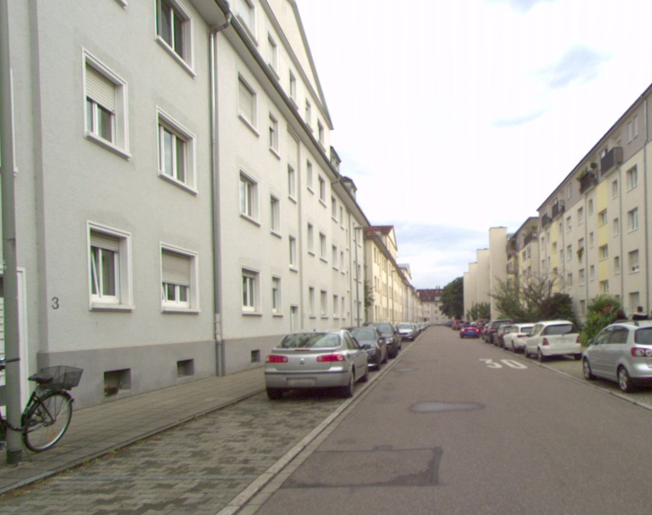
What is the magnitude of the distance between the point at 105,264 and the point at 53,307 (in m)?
2.15

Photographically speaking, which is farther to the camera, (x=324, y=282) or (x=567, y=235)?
(x=567, y=235)

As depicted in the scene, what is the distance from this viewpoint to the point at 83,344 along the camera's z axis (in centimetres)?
997

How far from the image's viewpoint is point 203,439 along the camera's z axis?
7.69m

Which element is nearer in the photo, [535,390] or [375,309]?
[535,390]

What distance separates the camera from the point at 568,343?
17.6 m

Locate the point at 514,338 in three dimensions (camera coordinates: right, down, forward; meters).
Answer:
(9.37, 3.96, 23.40)

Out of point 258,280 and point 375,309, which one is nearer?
point 258,280

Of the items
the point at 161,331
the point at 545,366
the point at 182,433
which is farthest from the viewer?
the point at 545,366

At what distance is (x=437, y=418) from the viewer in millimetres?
8190

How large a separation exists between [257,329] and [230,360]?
2.52 m

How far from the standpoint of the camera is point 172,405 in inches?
416

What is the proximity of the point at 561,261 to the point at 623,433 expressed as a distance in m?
46.2

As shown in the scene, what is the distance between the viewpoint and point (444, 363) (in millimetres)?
18680

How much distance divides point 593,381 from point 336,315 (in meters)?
21.9

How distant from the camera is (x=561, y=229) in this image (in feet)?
160

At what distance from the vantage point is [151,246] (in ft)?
40.7

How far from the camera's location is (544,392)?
1062 centimetres

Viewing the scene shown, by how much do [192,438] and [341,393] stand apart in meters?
3.18

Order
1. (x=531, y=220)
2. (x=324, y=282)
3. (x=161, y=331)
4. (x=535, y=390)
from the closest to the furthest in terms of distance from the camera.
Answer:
(x=535, y=390), (x=161, y=331), (x=324, y=282), (x=531, y=220)

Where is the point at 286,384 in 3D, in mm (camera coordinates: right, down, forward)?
(-666, 2366, 9503)

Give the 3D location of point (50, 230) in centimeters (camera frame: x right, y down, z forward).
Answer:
(-427, -34, 957)

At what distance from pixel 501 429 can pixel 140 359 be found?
771 cm
